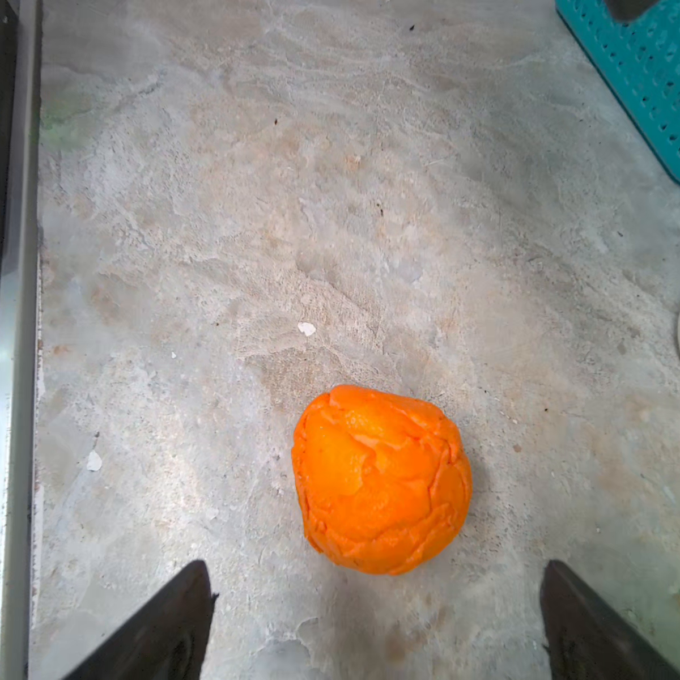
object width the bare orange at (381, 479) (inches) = 2.4
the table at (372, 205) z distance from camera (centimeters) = 23.3
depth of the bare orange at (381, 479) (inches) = 4.6
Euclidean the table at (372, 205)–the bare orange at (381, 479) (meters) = 0.169
